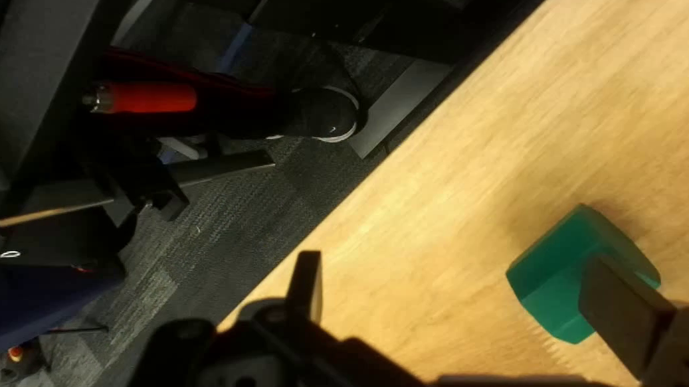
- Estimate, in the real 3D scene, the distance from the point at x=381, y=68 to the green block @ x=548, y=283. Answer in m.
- 0.900 m
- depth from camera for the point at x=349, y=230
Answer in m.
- 0.248 m
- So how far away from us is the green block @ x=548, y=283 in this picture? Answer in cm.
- 16.7 cm
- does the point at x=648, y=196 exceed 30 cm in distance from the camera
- No
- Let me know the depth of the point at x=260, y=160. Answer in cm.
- 41.8 cm
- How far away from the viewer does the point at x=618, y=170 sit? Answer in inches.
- 7.3 in
